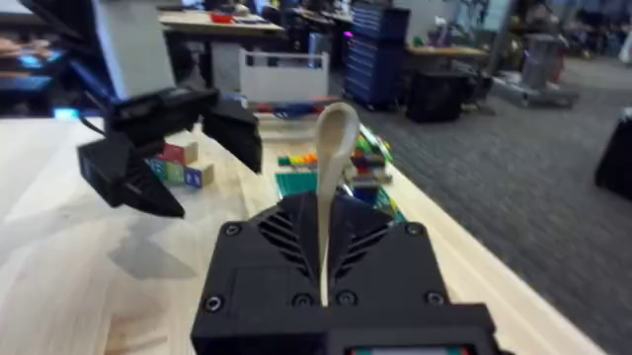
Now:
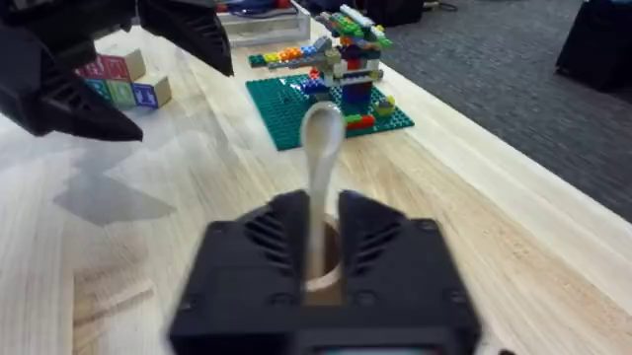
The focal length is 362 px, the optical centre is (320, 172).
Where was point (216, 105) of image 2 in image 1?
[247, 190]
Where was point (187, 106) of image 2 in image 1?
[224, 189]
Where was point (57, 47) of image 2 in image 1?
[139, 144]
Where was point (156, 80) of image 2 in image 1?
[204, 166]
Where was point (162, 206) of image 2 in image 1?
[188, 271]
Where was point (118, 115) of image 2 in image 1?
[171, 198]
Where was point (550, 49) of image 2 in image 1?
[588, 160]
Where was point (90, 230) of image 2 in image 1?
[130, 282]
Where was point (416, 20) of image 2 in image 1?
[453, 120]
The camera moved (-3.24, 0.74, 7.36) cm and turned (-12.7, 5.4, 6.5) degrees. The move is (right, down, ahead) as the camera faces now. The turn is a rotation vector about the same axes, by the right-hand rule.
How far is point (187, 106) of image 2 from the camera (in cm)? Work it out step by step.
Match in image 1: (224, 189)
Lens distortion: small
With the camera's turn undone = (224, 189) rotated by (12.7, -5.4, -6.5) degrees = (183, 121)
Parallax in y = 121 - 106 = 15 px
Pixels from centre = 121 - 172 = -51 px
Depth = (focal length * move down - pixels from centre * move ahead) / parallax = (362 * 0.74 - (-51) * 7.36) / 15 = (267.88 - (-375.36)) / 15 = 643.24 / 15 = 42.9 cm
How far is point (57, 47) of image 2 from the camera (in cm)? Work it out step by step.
Match in image 1: (139, 144)
Lens distortion: small
With the camera's turn undone = (139, 144) rotated by (12.7, -5.4, -6.5) degrees = (79, 82)
Parallax in y = 82 - 47 = 35 px
Pixels from centre = 82 - 172 = -90 px
Depth = (focal length * move down - pixels from centre * move ahead) / parallax = (362 * 0.74 - (-90) * 7.36) / 35 = (267.88 - (-662.4)) / 35 = 930.28 / 35 = 26.6 cm
